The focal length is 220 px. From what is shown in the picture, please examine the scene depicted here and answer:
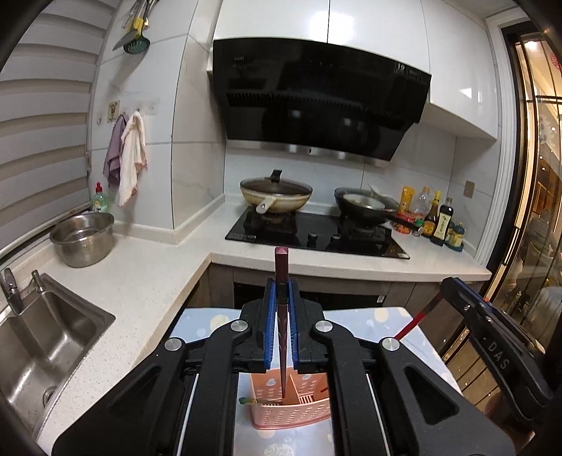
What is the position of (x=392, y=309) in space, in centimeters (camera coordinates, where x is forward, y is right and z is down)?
(57.7, 34.7, 25.7)

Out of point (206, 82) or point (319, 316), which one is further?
point (206, 82)

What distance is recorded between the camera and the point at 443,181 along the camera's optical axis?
3.664 feet

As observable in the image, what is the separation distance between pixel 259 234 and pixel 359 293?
459 millimetres

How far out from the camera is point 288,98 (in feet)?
2.65

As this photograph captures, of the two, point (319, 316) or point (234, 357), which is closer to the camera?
point (234, 357)

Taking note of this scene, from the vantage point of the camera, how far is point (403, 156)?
109.3 centimetres

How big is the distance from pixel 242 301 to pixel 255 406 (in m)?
0.62

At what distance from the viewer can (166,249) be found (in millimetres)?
677

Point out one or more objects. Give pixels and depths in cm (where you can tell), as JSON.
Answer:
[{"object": "glass door", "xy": [537, 175]}, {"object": "pink slotted utensil basket", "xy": [291, 414]}, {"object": "dark maroon chopstick", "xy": [281, 263]}, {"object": "steel pot", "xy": [82, 239]}, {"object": "pale blue cloth", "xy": [203, 326], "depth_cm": 46.7}, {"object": "steel sink", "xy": [45, 337]}]

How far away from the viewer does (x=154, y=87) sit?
1.702 feet

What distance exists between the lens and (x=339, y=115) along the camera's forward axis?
2.915 ft

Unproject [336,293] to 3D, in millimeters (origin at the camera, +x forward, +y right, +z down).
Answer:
(752, 202, 242)

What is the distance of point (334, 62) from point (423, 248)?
93.8 cm

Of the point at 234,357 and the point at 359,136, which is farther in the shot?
the point at 359,136

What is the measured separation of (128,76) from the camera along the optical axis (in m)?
0.49

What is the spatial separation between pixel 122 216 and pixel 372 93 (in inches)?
43.83

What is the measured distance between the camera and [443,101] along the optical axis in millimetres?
612
